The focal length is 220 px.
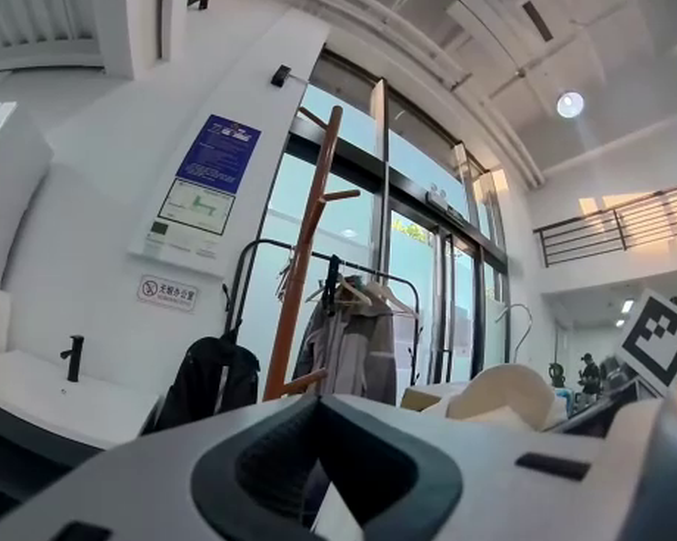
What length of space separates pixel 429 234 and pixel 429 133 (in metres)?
2.01

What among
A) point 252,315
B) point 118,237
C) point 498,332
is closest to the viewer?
point 118,237

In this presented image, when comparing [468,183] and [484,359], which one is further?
[468,183]

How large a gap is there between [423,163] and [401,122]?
26.60 inches

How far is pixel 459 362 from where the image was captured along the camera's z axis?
2170mm

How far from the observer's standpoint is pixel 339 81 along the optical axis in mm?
2396

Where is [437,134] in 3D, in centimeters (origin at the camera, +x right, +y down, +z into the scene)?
(169.2, -230.4, 334.1)

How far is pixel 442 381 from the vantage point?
1.93 meters

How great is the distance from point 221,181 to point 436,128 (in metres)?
3.82

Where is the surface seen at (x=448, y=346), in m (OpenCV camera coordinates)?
(1.107, 0.741, 2.042)

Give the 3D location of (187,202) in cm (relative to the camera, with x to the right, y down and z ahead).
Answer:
(-66.1, -31.7, 84.4)

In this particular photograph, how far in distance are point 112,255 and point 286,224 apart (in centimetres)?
104.8

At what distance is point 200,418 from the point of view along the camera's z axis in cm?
55.7

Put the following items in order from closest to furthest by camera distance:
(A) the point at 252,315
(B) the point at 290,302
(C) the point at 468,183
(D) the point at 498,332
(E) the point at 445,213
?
(B) the point at 290,302 → (A) the point at 252,315 → (E) the point at 445,213 → (D) the point at 498,332 → (C) the point at 468,183

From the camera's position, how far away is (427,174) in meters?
2.67

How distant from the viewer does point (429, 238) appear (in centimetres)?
232.6

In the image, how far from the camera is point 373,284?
1.22 meters

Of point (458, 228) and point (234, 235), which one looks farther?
point (458, 228)

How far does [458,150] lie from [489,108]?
946mm

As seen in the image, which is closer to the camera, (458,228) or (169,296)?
(169,296)

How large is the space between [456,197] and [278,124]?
2.76m

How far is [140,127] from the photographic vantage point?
2.564 ft

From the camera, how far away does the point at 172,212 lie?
0.80 meters
